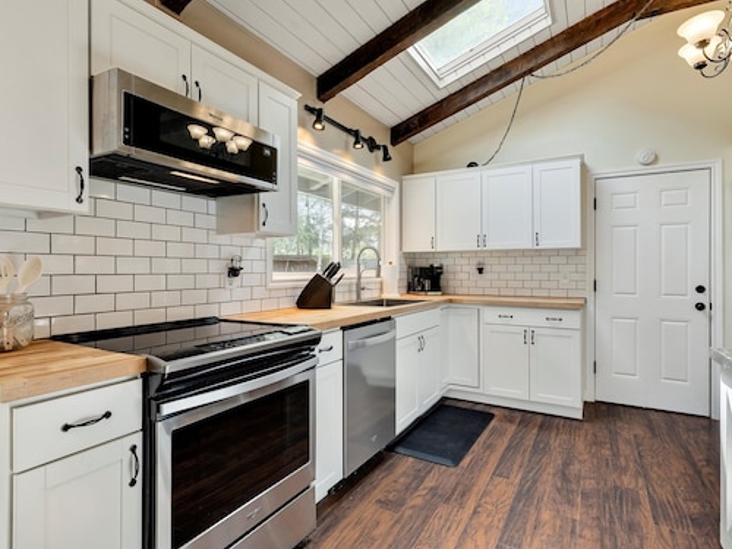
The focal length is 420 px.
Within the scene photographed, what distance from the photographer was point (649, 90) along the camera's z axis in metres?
3.59

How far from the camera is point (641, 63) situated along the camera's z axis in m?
3.62

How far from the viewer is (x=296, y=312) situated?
2.56 meters

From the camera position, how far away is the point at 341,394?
7.44 feet

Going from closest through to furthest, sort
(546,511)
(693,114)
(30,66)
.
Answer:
(30,66), (546,511), (693,114)

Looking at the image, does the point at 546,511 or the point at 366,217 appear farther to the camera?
the point at 366,217

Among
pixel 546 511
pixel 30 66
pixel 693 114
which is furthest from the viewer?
pixel 693 114

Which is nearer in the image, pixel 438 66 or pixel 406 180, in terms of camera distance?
pixel 438 66

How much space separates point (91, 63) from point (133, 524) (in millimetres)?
1509

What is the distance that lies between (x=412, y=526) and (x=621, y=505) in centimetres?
111

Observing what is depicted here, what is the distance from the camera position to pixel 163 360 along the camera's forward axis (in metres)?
1.27

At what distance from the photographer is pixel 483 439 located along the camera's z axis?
2.99 m

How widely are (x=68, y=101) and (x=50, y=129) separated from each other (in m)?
0.12

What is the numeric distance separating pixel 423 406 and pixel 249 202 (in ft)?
6.79

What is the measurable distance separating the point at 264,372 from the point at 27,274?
86cm

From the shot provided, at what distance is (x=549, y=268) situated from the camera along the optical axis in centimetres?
392

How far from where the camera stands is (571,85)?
3.86m

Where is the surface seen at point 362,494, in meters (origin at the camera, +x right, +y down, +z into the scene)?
(-0.02, 1.20, 2.31)

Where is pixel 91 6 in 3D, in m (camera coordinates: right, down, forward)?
(-0.95, -0.93, 1.46)

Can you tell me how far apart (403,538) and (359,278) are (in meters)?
1.95

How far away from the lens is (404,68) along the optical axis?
3281 mm

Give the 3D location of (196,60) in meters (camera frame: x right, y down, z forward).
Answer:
(-0.73, -0.92, 1.83)
